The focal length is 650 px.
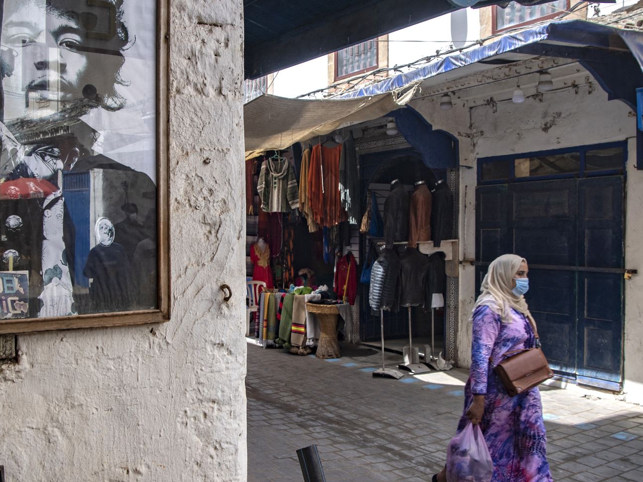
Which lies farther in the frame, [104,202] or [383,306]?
[383,306]

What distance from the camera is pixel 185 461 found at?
2.04 m

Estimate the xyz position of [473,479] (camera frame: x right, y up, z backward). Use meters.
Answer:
(0.94, -1.49, -4.08)

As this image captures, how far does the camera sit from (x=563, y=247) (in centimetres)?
779

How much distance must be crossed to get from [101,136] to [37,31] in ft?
1.10

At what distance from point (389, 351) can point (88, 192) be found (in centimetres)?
885

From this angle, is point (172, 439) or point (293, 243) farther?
point (293, 243)

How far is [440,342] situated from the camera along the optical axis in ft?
35.9

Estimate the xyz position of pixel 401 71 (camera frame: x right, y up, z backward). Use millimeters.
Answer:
(1286, 2743, -10566)

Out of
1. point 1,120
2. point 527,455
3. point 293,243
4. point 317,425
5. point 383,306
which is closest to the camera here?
point 1,120

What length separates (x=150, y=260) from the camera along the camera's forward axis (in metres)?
1.96

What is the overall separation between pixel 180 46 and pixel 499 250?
7.05 m

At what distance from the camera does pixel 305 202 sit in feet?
33.7

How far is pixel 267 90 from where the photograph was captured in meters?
11.9

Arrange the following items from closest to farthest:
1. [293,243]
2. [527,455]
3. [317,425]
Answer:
1. [527,455]
2. [317,425]
3. [293,243]

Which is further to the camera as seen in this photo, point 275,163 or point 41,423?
point 275,163

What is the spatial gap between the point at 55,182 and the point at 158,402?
2.44 ft

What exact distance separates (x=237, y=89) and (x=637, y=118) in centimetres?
582

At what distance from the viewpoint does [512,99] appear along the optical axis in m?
8.16

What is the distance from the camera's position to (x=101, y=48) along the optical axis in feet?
6.23

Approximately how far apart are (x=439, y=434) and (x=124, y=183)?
16.3 feet

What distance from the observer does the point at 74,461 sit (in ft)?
6.08

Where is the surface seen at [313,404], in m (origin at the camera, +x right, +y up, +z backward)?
(-0.09, -1.83, -7.23)
